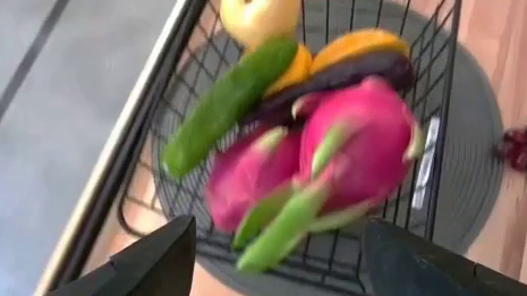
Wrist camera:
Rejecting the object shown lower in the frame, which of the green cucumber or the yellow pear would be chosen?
the yellow pear
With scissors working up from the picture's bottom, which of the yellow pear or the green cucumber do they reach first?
the green cucumber
